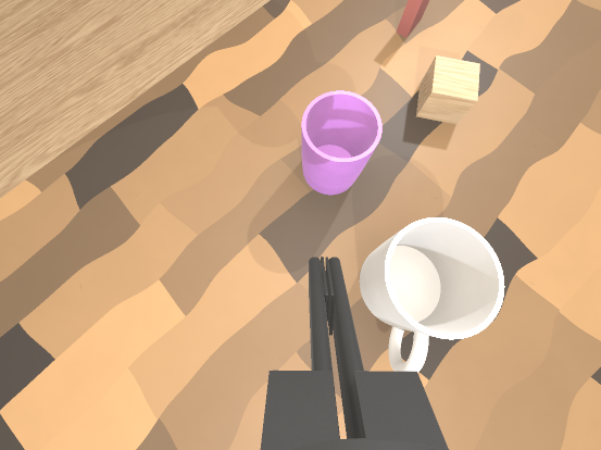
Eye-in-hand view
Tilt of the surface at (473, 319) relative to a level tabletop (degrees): 90 deg
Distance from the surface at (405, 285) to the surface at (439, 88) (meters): 0.197 m
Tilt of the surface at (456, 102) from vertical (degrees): 1 deg
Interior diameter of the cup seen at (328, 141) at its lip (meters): 0.058 m
